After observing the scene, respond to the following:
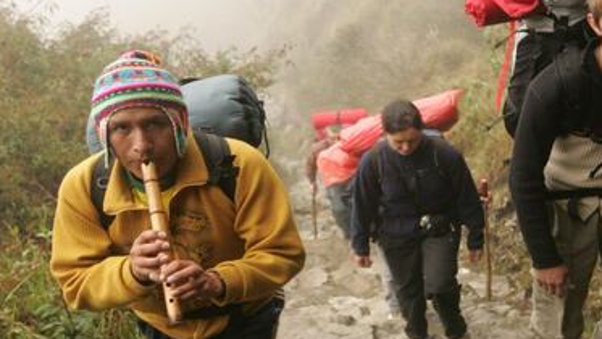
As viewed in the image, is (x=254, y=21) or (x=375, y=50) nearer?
(x=375, y=50)

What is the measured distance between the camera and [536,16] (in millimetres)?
3100

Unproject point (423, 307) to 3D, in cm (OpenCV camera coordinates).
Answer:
(98, 110, 529)

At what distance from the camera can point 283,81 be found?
111 feet

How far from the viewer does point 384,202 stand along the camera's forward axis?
5.07 meters

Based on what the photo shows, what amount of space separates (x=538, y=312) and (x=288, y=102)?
28.3 meters

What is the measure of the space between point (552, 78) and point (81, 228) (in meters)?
2.09

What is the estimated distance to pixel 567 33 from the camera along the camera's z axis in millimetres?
3038

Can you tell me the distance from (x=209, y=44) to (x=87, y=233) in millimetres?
71754

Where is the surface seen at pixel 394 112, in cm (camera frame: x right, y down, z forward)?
(66, -40, 468)

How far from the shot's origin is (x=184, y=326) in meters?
2.89

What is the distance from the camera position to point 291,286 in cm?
831

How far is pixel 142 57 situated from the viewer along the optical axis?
2805 millimetres

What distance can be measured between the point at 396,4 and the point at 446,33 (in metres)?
7.43

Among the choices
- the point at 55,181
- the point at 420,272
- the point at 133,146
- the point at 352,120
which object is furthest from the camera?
the point at 352,120

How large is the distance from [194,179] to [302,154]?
18988 millimetres

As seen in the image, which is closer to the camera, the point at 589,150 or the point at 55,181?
the point at 589,150

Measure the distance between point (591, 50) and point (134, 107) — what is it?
193cm

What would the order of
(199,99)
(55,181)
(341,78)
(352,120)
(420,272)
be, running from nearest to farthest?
(199,99) < (420,272) < (55,181) < (352,120) < (341,78)

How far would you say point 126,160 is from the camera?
2657mm

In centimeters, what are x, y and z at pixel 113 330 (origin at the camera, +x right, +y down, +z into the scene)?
(-137, 118, 494)

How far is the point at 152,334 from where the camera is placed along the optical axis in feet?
10.1

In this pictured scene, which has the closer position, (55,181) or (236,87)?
(236,87)
